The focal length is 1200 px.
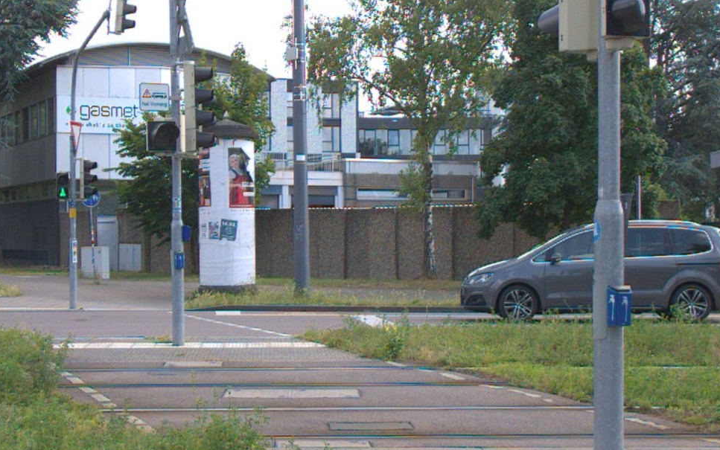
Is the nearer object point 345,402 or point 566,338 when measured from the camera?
point 345,402

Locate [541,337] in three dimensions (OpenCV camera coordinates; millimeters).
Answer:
(2312, 1369, 15535)

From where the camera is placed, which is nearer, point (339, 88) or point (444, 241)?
point (339, 88)

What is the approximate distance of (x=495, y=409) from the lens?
1028 centimetres

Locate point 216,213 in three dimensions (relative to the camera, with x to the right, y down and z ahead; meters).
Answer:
(-3.63, -0.29, 30.11)

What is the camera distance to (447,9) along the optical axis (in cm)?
3531

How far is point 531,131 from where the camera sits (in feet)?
105

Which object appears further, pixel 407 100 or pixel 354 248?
pixel 354 248

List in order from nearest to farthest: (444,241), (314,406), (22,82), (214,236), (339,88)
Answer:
(314,406)
(214,236)
(339,88)
(444,241)
(22,82)

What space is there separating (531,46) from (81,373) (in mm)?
21282

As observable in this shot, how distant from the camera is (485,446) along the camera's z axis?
27.4ft

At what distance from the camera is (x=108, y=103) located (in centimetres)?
5207

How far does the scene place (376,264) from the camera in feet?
133

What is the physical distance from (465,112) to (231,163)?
768cm

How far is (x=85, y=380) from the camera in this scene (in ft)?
40.2

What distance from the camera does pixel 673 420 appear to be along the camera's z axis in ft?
31.5

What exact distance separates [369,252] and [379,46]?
306 inches

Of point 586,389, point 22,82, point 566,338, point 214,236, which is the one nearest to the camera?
point 586,389

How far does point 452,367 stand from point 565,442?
494 cm

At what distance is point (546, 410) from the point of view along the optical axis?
1018cm

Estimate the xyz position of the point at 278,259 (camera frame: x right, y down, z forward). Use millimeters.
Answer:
(-2911, 1174, 42575)

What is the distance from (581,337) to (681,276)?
631 cm

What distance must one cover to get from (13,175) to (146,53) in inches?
398
